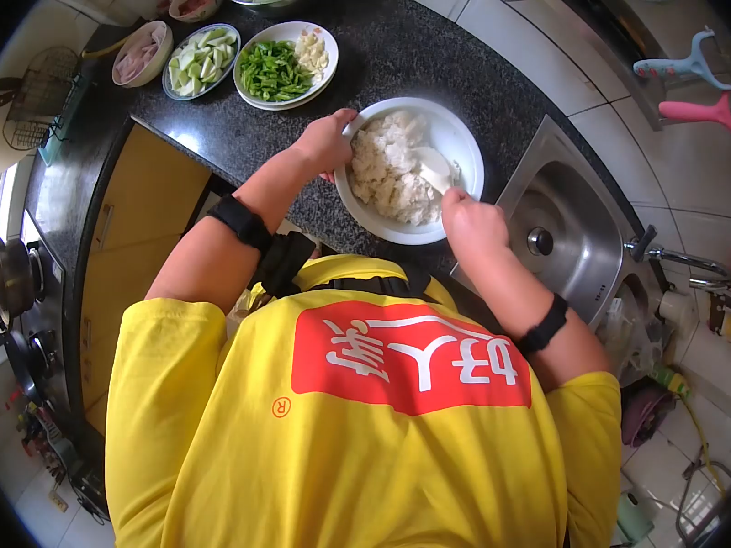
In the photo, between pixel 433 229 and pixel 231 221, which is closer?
pixel 231 221

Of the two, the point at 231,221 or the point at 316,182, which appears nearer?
the point at 231,221

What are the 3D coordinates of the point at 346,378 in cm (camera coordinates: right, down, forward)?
(-1.2, 6.4, 16.5)

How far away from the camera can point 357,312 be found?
0.232 m

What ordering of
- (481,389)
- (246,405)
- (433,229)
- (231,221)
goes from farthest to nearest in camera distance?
(433,229) > (231,221) > (481,389) > (246,405)

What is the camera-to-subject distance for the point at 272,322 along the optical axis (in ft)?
0.618

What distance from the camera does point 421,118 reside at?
37.9 centimetres

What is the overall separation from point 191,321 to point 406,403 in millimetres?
169

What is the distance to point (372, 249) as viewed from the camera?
0.461 metres

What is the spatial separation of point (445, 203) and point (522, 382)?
0.242 m

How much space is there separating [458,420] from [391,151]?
322 mm

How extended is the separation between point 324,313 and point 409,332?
7.3 centimetres

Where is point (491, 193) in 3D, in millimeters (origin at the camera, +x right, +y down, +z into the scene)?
(220, -141, 443)

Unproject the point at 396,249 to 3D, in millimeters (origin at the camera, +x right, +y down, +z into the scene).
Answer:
(50, -40, 462)

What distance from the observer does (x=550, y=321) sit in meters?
0.249

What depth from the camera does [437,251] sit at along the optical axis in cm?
47.6

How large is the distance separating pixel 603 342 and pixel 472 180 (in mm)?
601

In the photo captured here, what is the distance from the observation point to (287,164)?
0.843ft

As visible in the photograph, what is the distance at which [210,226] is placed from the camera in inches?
8.65

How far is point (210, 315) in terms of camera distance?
196 millimetres

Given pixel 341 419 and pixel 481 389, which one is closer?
pixel 341 419

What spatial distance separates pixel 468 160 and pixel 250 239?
0.327 metres

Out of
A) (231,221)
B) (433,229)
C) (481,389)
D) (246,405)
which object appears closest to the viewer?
(246,405)
